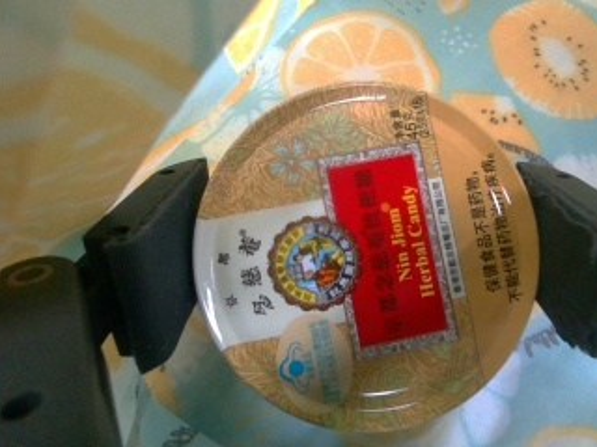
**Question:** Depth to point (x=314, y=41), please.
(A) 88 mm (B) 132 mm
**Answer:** (B)

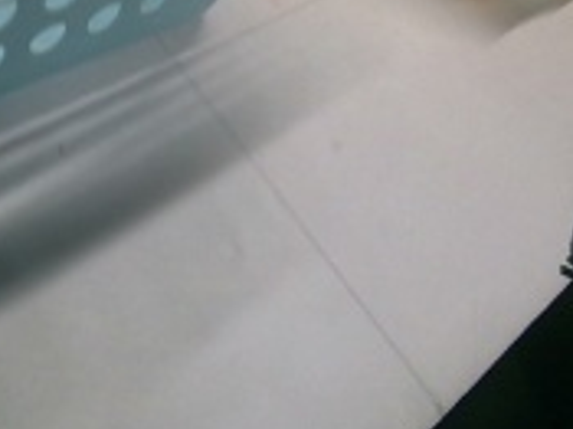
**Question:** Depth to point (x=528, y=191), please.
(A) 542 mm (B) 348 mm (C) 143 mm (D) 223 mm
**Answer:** (D)

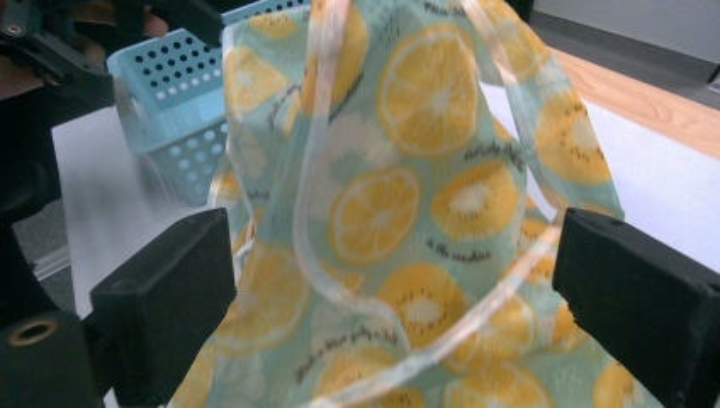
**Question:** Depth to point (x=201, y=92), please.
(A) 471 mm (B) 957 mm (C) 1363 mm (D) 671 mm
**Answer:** (A)

